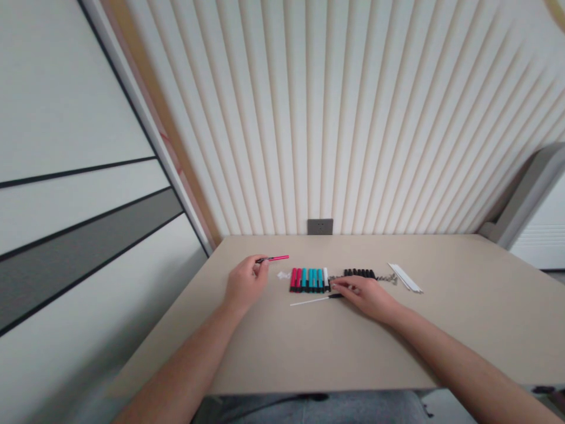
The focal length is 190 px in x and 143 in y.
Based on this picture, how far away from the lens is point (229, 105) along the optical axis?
1.432 ft

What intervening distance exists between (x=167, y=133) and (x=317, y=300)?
2.043 feet

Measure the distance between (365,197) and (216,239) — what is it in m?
0.57

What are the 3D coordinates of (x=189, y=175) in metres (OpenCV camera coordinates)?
(-0.256, -0.137, 0.576)

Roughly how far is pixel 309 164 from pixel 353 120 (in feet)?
0.58

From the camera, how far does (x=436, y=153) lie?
0.44 meters

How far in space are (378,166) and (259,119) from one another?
346 mm

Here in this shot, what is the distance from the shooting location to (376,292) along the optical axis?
0.33 meters

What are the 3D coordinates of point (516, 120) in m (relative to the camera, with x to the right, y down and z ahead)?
(0.589, -0.308, 0.369)

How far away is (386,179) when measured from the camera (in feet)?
1.67

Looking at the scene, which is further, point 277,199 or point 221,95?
point 277,199

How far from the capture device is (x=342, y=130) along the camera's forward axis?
441 millimetres

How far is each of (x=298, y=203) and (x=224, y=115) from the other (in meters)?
0.35

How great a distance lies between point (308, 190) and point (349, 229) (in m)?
0.25

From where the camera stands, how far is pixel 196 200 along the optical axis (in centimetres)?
62.6

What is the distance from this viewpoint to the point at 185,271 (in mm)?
631

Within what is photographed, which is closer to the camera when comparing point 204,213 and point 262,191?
point 262,191

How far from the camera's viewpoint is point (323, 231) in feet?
2.15

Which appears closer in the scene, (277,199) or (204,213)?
(277,199)

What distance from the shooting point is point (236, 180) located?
0.56 m

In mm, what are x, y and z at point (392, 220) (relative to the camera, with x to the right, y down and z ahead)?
(387, 41, 602)
